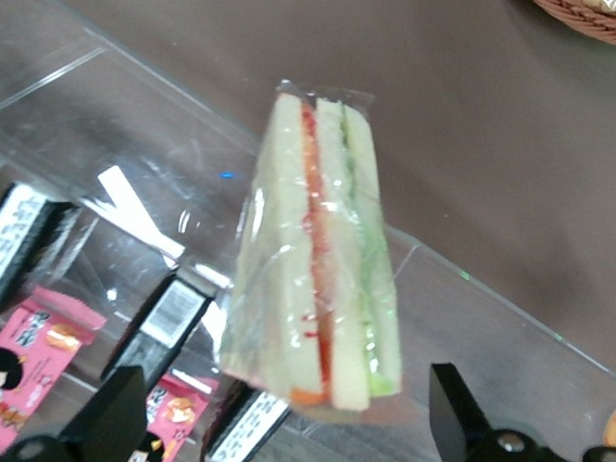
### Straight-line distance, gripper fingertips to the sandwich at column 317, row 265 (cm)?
3.7 cm

